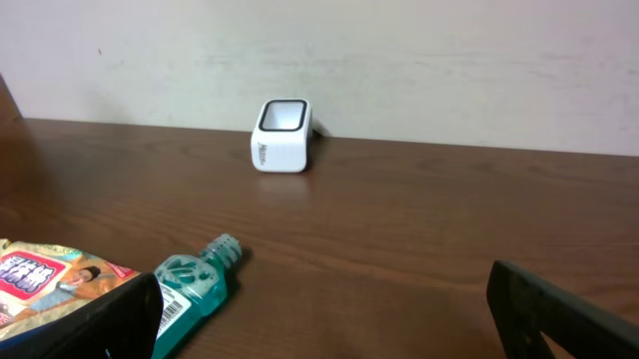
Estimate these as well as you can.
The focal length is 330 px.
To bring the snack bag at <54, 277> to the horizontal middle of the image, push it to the right.
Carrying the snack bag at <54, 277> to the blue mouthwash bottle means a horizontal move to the right in the frame.
